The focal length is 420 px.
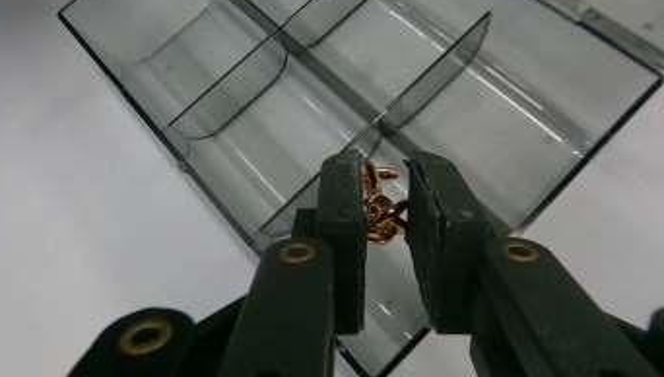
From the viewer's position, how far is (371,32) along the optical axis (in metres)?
0.191

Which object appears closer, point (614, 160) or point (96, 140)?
point (614, 160)

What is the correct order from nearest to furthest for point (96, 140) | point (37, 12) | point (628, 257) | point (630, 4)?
point (628, 257)
point (630, 4)
point (96, 140)
point (37, 12)

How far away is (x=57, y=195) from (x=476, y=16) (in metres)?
0.206

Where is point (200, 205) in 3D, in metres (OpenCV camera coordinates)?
(-0.056, 0.007, 0.188)

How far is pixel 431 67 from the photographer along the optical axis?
15.3cm

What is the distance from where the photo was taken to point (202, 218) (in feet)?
0.609

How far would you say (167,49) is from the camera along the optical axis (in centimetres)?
21.3

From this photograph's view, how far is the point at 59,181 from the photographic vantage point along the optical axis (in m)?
0.207

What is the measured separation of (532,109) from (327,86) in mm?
85

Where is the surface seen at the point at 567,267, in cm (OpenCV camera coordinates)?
(8.6, 2.9, 14.8)

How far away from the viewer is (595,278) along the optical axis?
0.145 m

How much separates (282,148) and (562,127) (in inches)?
4.52

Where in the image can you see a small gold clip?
(383, 208)

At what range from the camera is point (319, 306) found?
58 millimetres

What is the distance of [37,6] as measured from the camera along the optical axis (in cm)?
24.5

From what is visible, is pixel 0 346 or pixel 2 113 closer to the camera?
pixel 0 346

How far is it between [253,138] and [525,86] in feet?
0.386
